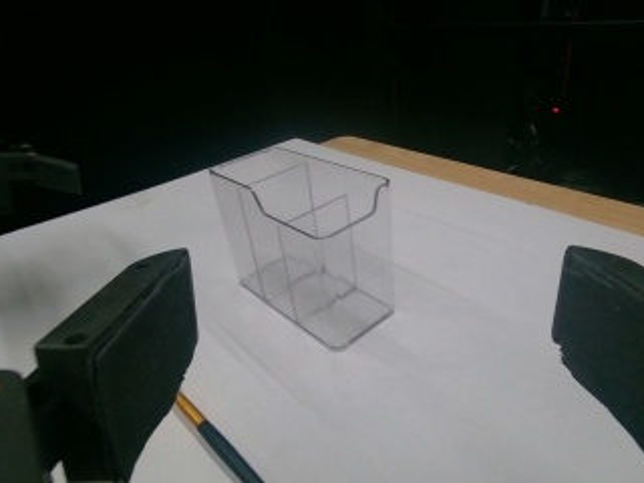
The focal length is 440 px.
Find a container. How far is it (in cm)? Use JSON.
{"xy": [325, 194], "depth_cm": 32.0}
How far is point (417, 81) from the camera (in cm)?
162.1
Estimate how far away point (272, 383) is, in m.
0.27
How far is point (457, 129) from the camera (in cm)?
172.0
